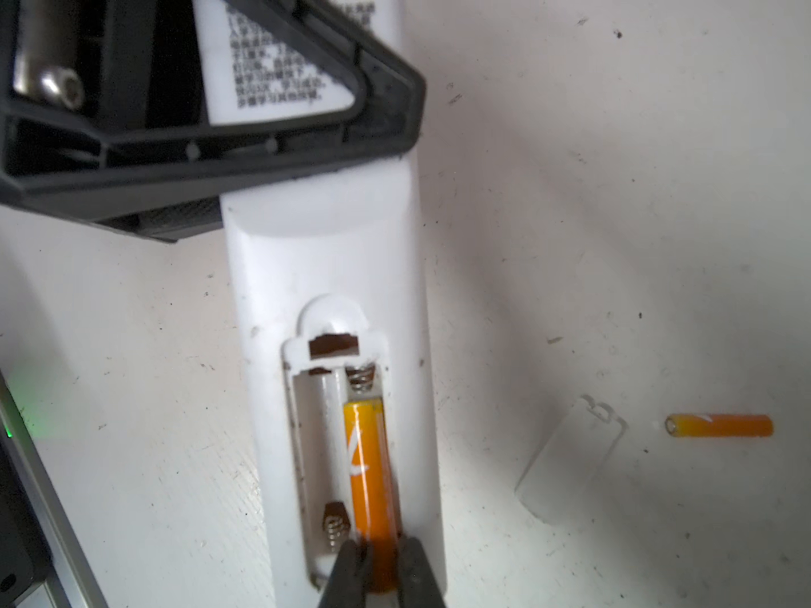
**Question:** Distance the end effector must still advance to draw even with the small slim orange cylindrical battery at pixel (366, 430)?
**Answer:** 1.4cm.

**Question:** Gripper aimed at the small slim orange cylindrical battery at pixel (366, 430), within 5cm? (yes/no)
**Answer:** Yes.

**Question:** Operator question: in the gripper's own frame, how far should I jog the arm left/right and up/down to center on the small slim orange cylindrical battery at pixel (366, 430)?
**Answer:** 0.3cm left; 2.5cm up.

